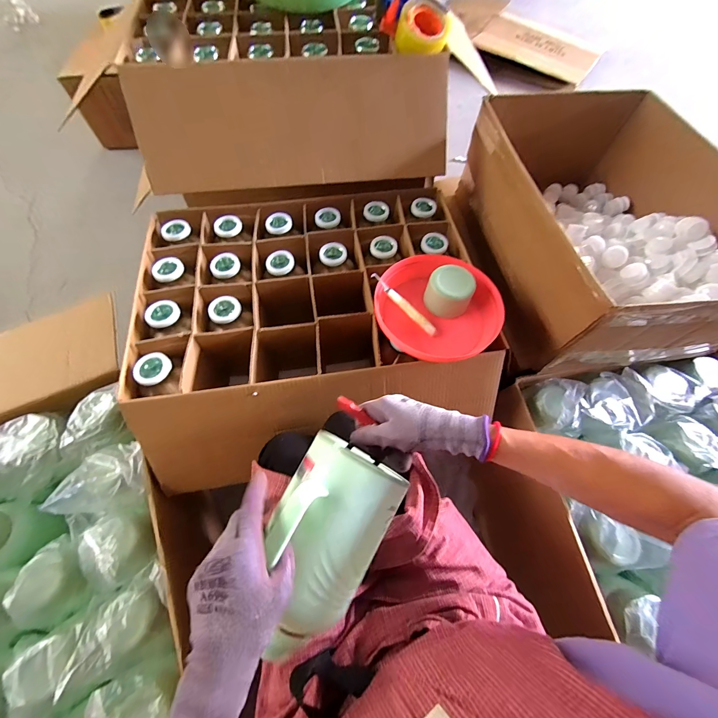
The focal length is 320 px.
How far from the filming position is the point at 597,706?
0.20m

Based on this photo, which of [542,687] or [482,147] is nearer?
[542,687]

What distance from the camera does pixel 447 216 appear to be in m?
0.75

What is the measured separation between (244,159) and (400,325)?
21.36 inches

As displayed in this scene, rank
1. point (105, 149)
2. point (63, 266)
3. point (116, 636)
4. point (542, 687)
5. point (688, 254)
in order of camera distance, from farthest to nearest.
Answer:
point (105, 149) → point (63, 266) → point (688, 254) → point (116, 636) → point (542, 687)

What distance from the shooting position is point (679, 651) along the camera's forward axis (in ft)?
0.74

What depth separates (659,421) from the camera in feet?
2.33

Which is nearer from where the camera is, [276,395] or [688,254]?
[276,395]

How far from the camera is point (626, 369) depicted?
2.444 ft

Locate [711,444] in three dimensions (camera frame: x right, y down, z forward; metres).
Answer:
(0.736, 0.179, 0.673)

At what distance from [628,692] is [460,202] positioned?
3.305ft

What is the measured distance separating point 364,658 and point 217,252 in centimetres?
74.5

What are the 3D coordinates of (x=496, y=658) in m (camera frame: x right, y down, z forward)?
(0.111, 0.243, 0.261)

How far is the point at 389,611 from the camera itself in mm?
428

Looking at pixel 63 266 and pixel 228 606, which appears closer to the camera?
pixel 228 606

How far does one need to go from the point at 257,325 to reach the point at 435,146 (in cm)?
57.6

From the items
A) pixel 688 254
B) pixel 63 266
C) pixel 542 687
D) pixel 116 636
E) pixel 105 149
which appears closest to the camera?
pixel 542 687

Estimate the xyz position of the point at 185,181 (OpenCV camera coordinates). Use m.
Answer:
(-0.388, -0.397, 0.718)

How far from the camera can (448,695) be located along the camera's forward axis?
0.25 metres

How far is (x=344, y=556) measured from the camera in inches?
12.73

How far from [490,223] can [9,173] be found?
6.034 ft

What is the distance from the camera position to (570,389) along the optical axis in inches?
27.29

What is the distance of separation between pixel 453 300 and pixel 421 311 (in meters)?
0.08
